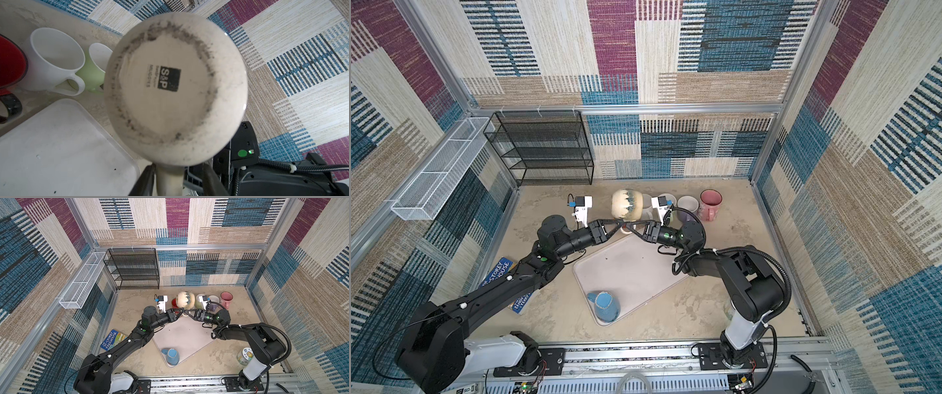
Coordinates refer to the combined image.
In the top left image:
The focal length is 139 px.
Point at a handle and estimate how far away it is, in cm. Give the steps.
Pixel: (170, 182)
Endpoints: (156, 185), (183, 187)
Span in pixels = √((183 - 156)² + (187 - 185)²) = 27 px
Actual span ≈ 1.7 cm
Distance = focal length × actual span / span in pixels = 139 × 1.7 / 27 = 8.8 cm
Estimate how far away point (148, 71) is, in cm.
7.1
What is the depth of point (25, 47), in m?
0.212
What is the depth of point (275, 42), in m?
0.615
